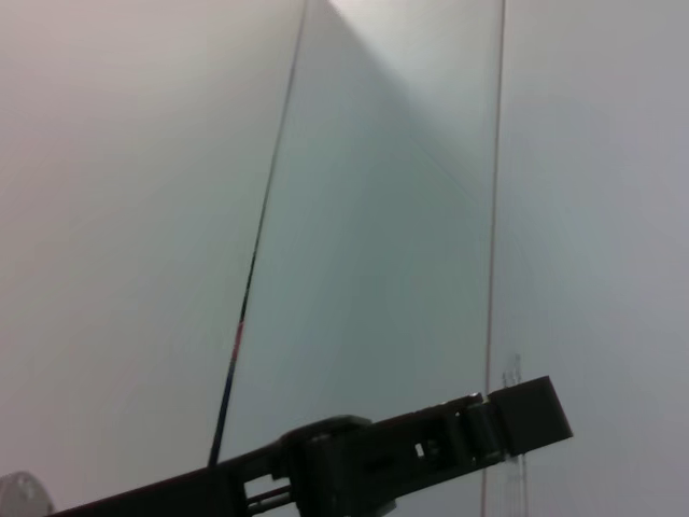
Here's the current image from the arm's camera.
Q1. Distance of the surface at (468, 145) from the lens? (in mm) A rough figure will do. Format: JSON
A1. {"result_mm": 677}

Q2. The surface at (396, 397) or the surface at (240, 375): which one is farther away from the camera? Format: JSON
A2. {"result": "surface at (240, 375)"}

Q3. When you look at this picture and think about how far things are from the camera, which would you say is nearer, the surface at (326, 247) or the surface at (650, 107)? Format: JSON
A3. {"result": "surface at (650, 107)"}

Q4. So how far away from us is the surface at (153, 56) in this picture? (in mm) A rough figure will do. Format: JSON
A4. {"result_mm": 868}

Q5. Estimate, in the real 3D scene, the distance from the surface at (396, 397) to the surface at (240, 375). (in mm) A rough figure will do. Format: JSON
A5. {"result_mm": 285}

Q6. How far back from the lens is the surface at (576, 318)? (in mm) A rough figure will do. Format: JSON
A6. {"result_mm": 521}

